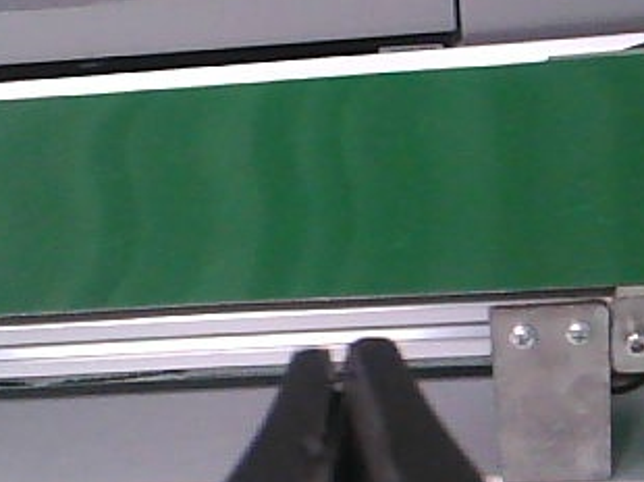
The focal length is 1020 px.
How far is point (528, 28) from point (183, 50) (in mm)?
210

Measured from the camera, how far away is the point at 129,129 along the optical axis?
0.40 metres

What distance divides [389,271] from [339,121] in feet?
0.33

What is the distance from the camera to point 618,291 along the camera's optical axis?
11.34 inches

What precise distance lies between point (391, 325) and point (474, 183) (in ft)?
0.22

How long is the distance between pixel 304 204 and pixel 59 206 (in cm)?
8.8

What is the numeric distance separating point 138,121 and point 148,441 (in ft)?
0.41

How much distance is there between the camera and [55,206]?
36.1cm

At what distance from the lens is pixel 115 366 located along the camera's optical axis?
0.32m

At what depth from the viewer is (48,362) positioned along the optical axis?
1.042 feet

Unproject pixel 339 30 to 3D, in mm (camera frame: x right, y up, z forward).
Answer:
(11, 127, 605)

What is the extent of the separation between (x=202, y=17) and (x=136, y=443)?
1.031ft

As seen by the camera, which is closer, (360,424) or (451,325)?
(360,424)

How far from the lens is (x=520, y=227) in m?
0.32

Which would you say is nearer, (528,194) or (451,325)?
(451,325)

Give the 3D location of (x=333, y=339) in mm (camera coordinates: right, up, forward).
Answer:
(3, -29, 305)

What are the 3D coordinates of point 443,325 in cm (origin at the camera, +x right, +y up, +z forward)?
(3.5, -2.4, 29.9)

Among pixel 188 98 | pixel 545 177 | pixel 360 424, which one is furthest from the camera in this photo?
pixel 188 98

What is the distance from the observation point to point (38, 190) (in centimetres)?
37.2

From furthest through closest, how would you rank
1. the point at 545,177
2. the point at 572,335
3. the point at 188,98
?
the point at 188,98
the point at 545,177
the point at 572,335

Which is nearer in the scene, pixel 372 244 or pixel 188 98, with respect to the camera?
pixel 372 244

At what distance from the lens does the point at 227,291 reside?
12.17 inches

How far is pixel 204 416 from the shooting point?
0.37 meters
